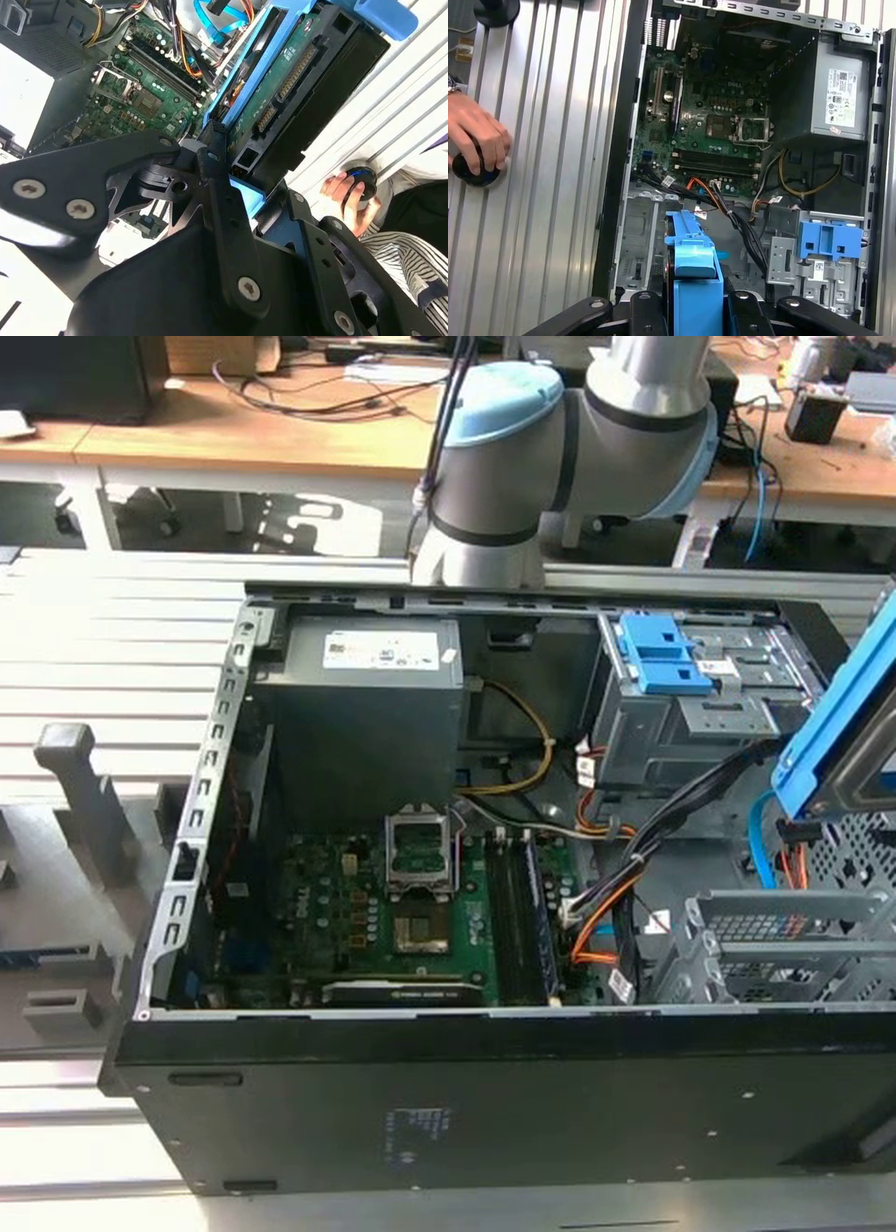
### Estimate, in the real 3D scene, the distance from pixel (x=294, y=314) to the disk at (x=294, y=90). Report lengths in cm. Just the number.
7.7

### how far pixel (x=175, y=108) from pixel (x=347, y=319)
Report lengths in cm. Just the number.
46.5

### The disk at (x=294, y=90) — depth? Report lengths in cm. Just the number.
10.8

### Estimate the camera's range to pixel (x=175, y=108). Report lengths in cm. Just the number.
49.7

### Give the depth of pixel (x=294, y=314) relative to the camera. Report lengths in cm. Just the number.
7.1

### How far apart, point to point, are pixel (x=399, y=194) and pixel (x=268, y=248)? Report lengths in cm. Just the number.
89.1

